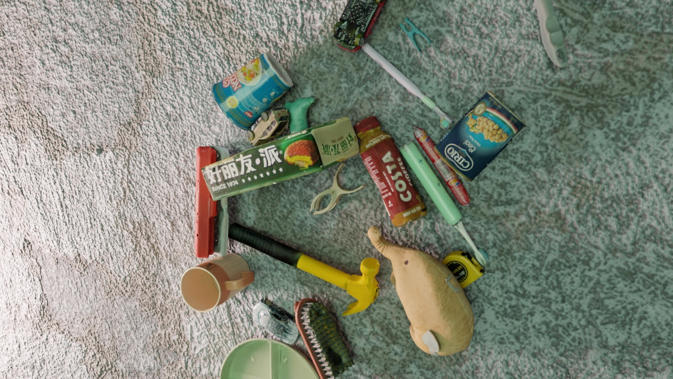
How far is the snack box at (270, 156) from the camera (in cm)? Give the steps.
Edges: (206, 185), (356, 136)
Physical size ≈ 25.1 cm
Size in pixels = √((356 − 206)² + (185 − 136)²) = 158 px
Focal length ≈ 480 px
Distance from the camera = focal length × physical size / size in pixels = 480 × 25.1 / 158 = 76.3 cm
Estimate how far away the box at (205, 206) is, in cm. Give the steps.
Edges: (211, 146), (211, 254)
Physical size ≈ 19.9 cm
Size in pixels = 254 − 146 = 108 px
Distance from the camera = focal length × physical size / size in pixels = 480 × 19.9 / 108 = 88.4 cm
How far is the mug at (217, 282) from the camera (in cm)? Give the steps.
Edges: (182, 298), (247, 262)
Physical size ≈ 13.4 cm
Size in pixels = √((247 − 182)² + (298 − 262)²) = 74 px
Distance from the camera = focal length × physical size / size in pixels = 480 × 13.4 / 74 = 86.9 cm
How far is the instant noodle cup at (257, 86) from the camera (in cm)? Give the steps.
Edges: (223, 112), (283, 67)
Physical size ≈ 12.6 cm
Size in pixels = √((283 − 223)² + (112 − 67)²) = 75 px
Distance from the camera = focal length × physical size / size in pixels = 480 × 12.6 / 75 = 80.6 cm
